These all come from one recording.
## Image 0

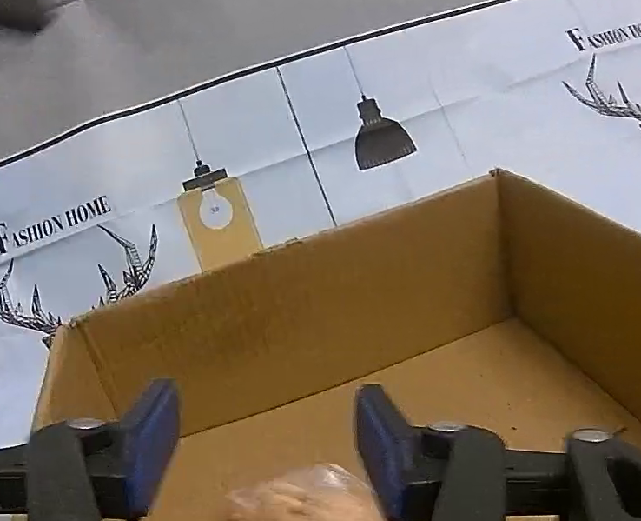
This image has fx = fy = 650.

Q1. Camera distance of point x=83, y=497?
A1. 2.8 in

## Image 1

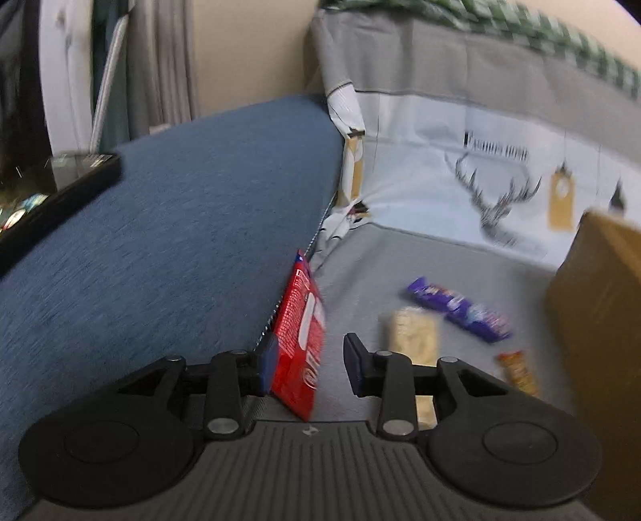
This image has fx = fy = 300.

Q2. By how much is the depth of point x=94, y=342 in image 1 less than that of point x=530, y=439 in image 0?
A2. 9.4 in

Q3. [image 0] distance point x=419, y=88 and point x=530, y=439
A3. 15.4 in

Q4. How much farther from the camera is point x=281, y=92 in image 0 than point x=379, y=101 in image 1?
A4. 5.5 in

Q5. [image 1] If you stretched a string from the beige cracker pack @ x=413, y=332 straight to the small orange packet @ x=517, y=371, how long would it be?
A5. 4.4 in

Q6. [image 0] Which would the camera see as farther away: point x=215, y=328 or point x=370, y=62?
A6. Point x=370, y=62

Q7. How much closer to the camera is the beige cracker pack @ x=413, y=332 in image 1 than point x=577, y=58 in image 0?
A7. 15.2 in

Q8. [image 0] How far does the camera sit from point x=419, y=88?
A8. 24.1 in

